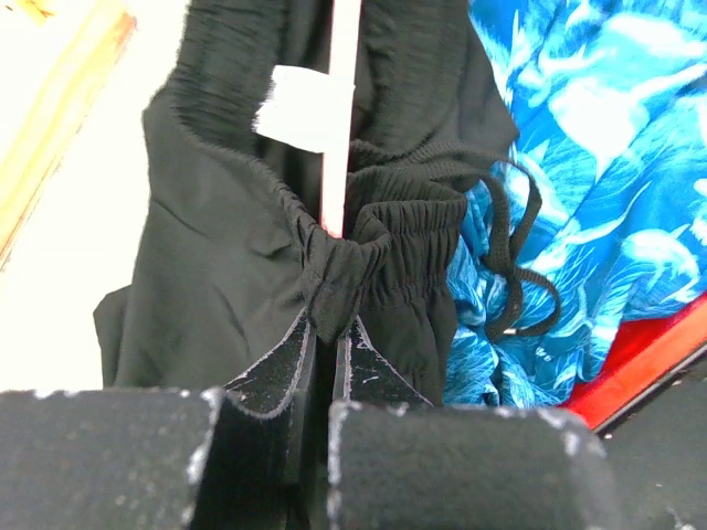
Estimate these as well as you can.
Q1. What's the camera's distance to pixel <518, 83>, in inches? No need to be exact. Just the number.
A1. 12

Q2. Is pixel <593, 63> nearer than 6 inches to the camera or not?
A2. Nope

Q3. Which is the more faraway one, pixel <401, 151> or pixel <615, 204>?
A3. pixel <615, 204>

Q4. how far away is pixel <552, 119> from the camera in this shot
I need it in inches. No need to be exact. Just the number.
A4. 11

Q5. camera to pixel <562, 360> distance pls
I need it in inches. No need to be exact. Just the number.
A5. 9

Q6. How far is pixel <382, 45> from me, looking through this camera, in inches? No need to be exact. Just the number.
A6. 7

